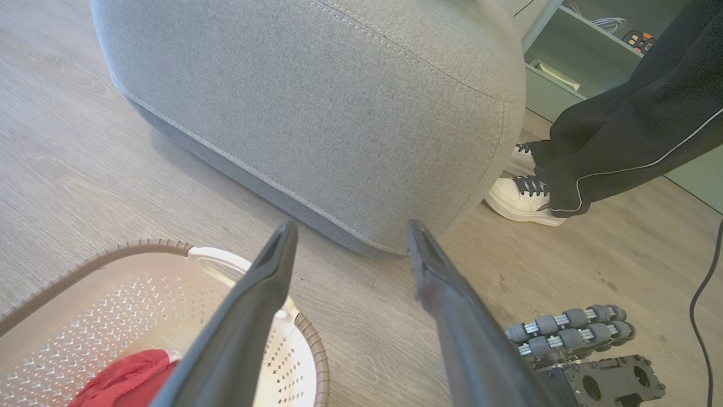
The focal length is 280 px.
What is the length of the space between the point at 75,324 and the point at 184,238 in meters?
0.194

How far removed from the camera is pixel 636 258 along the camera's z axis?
2.791ft

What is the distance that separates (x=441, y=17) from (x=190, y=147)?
1.318ft

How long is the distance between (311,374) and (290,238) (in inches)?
7.70

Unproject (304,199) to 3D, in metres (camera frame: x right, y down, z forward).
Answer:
(-0.075, 0.004, 0.380)

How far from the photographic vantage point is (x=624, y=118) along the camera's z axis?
0.539 metres

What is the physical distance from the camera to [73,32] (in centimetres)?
62.2

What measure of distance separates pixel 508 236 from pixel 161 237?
73.2cm

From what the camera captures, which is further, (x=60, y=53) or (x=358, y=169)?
(x=60, y=53)

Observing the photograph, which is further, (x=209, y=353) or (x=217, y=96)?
(x=217, y=96)

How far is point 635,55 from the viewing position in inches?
47.84

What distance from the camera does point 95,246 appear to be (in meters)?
0.362

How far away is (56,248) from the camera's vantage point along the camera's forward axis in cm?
34.3

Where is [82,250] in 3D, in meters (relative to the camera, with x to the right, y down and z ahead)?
(-0.366, 0.072, 0.353)

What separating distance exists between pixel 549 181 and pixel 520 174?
195 millimetres

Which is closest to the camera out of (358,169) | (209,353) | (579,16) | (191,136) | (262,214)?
(209,353)

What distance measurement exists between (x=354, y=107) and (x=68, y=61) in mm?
709

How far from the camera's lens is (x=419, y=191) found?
303mm

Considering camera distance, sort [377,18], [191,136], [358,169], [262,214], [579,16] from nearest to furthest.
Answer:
[377,18] < [358,169] < [191,136] < [262,214] < [579,16]

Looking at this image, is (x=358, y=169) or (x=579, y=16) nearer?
(x=358, y=169)

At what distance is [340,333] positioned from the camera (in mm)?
404

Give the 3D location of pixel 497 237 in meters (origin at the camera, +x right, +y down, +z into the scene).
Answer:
(0.342, 0.101, 0.682)

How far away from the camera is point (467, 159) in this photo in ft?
0.908
